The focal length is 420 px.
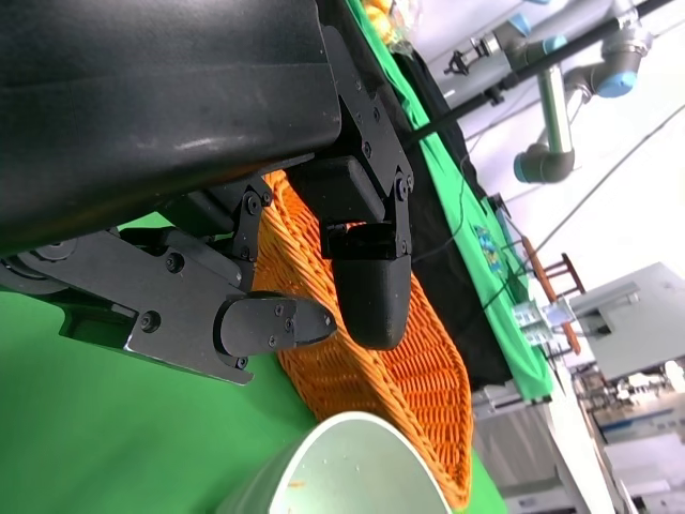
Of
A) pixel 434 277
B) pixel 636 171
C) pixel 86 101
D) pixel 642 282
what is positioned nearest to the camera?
pixel 86 101

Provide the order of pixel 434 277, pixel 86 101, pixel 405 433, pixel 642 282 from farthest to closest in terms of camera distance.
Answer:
pixel 642 282 > pixel 434 277 > pixel 405 433 > pixel 86 101

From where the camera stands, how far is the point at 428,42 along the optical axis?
1.66 m

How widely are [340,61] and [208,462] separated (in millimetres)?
239

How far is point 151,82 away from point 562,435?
130.5 cm

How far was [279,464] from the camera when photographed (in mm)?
201

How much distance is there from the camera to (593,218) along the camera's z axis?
6.135 ft

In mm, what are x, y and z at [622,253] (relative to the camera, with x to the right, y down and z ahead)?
(1244, -20, 1903)

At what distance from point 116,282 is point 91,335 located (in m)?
0.02

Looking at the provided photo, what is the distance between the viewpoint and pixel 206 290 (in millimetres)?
101

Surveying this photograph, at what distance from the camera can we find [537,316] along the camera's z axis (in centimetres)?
97.3

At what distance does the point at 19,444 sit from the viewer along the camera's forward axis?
0.584 feet

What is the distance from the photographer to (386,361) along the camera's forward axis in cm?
46.3

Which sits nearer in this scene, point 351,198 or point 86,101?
point 86,101

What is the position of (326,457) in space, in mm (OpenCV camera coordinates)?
(-15, 129, 270)

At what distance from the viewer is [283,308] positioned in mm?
125

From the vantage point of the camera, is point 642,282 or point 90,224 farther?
point 642,282

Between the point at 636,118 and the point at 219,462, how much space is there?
206.6cm

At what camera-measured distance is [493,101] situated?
0.81 metres

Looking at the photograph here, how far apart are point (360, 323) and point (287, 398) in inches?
8.66

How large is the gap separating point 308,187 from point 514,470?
3.52m

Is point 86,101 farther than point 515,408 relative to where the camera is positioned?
No

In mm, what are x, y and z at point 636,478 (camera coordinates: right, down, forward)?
(4007, 3086, 5812)
